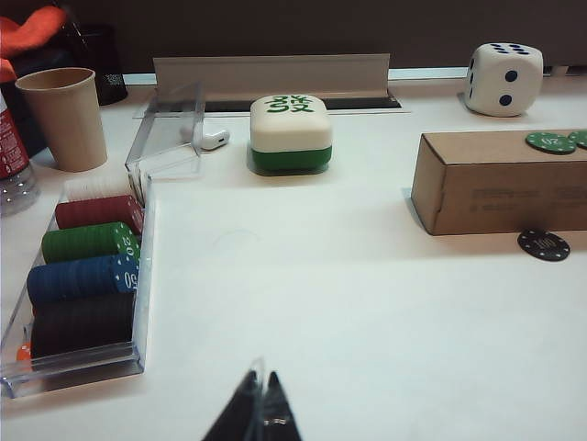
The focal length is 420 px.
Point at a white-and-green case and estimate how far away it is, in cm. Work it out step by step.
Position in the image: (290, 134)
Endpoints: (250, 135), (332, 135)
Span in the image = 332 - 250 = 82 px
Actual span: about 8.3 cm
Distance = focal length * actual span / span in the image = 420 * 8.3 / 82 = 42.5 cm
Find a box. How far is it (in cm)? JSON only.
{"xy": [495, 184], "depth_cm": 33.2}
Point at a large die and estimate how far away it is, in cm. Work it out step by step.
Position in the image: (503, 78)
Endpoints: (496, 117), (511, 42)
Span in the image = sqrt((511 - 496)^2 + (117 - 42)^2) = 76 px
Actual span: about 10.5 cm
Distance = focal length * actual span / span in the image = 420 * 10.5 / 76 = 58.0 cm
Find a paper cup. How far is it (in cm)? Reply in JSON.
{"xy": [64, 114], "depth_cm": 41.5}
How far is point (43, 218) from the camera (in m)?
0.381
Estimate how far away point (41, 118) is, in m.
0.414
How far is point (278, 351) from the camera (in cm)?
25.9
